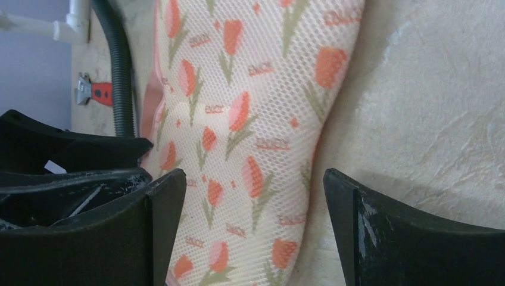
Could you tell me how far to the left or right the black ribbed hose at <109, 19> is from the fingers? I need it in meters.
Roughly 0.205 meters to the left for the black ribbed hose at <109, 19>.

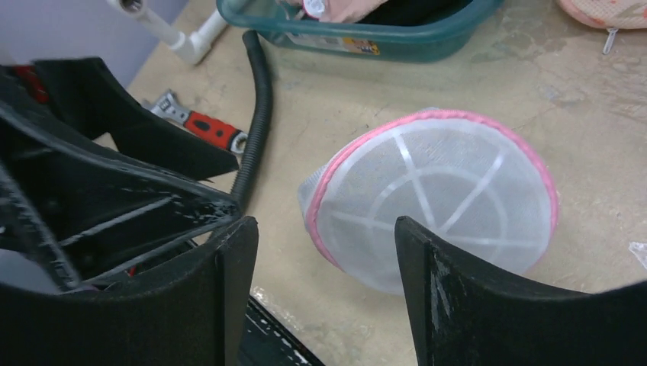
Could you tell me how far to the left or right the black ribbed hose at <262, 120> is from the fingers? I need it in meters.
Roughly 0.087 meters to the left for the black ribbed hose at <262, 120>.

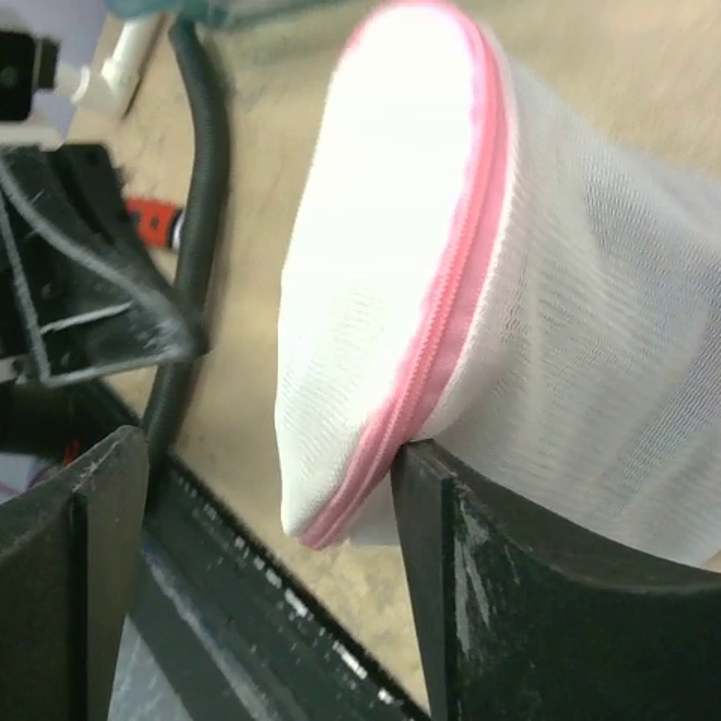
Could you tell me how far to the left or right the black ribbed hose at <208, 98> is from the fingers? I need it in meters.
Roughly 0.047 meters to the left for the black ribbed hose at <208, 98>.

